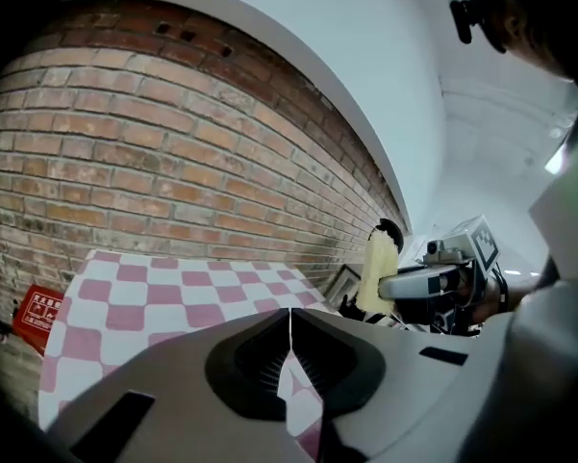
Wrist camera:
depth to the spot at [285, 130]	42 centimetres
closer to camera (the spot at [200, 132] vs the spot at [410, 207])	the spot at [200, 132]
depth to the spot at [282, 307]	43 centimetres
